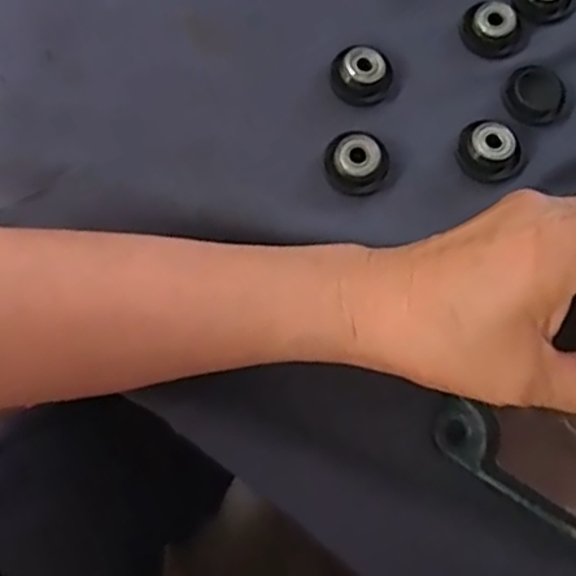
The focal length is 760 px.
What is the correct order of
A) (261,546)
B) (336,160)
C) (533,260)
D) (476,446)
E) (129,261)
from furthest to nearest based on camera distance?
(261,546), (336,160), (476,446), (129,261), (533,260)

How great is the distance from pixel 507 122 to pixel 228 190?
0.488 feet

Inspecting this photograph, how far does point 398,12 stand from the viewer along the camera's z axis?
401mm

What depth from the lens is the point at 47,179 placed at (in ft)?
1.183

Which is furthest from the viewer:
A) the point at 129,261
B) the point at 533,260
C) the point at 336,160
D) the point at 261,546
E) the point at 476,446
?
the point at 261,546

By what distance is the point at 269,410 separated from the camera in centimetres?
34.3

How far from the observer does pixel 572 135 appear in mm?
381

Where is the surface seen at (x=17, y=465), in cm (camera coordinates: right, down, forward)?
(-14.7, 9.5, 43.0)

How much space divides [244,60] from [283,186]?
0.253 ft

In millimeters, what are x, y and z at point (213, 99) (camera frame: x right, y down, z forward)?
(-38, -96, 381)

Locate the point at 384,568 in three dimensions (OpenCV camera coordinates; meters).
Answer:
(0.041, 0.118, 0.333)

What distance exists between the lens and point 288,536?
2.511 ft

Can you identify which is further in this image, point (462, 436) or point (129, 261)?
point (462, 436)

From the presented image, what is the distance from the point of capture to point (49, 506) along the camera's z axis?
0.429m

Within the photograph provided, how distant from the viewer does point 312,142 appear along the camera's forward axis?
14.84 inches

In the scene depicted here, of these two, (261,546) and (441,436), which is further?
(261,546)

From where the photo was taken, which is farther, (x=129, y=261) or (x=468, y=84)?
(x=468, y=84)

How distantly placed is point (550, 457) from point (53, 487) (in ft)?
0.869

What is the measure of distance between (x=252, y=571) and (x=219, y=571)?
31mm

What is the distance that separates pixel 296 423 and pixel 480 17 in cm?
22.9

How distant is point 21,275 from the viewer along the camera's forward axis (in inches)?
11.61

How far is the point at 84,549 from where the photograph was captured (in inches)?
16.88

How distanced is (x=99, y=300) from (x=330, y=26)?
0.202 m
